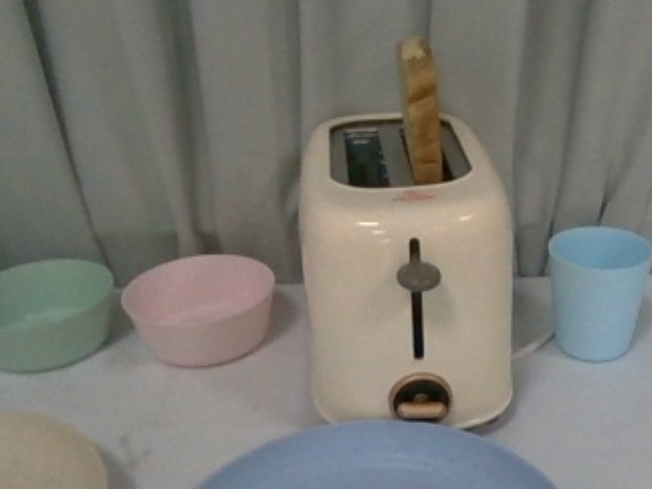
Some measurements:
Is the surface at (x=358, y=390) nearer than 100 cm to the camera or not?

yes

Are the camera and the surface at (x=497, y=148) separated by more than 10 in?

yes

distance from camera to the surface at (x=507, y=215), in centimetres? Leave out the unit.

47.9

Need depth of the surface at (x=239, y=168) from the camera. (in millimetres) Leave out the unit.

669

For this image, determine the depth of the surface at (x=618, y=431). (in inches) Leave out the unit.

20.2

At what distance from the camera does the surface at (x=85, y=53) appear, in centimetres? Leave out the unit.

64.8

